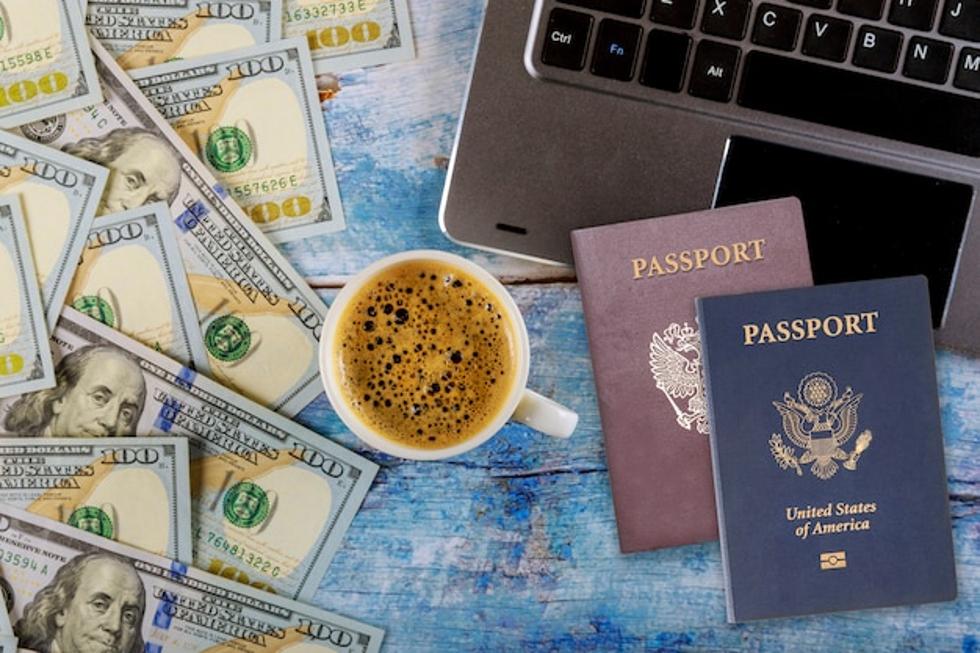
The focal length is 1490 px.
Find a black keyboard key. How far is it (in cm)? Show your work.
Position in the image: (567, 39)
Edge pixels: (562, 66), (572, 11)
Apparent span = sqrt((572 - 562)**2 + (66 - 11)**2) = 56 px
Real span ~ 2.0 cm
Distance from the camera = focal length * real span / apparent span = 1490 * 2.0 / 56 = 53.2 cm
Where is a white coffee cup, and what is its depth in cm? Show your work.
Position in the image: (435, 365)
Edge pixels: (329, 312), (573, 428)
Apparent span = sqrt((573 - 329)**2 + (428 - 312)**2) = 270 px
Real span ~ 9.6 cm
Distance from the camera = focal length * real span / apparent span = 1490 * 9.6 / 270 = 53.0 cm
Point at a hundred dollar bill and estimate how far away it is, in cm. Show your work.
Position in the image: (210, 246)
Edge pixels: (94, 43), (313, 396)
Apparent span = sqrt((313 - 94)**2 + (396 - 43)**2) = 415 px
Real span ~ 16.0 cm
Distance from the camera = focal length * real span / apparent span = 1490 * 16.0 / 415 = 57.4 cm
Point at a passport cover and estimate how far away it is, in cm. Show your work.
Position in the image: (669, 351)
Edge pixels: (628, 551), (697, 213)
Apparent span = sqrt((697 - 628)**2 + (551 - 213)**2) = 345 px
Real span ~ 12.8 cm
Distance from the camera = focal length * real span / apparent span = 1490 * 12.8 / 345 = 55.3 cm
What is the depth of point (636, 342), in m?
0.552
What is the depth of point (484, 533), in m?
0.570
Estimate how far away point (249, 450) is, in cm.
57.1
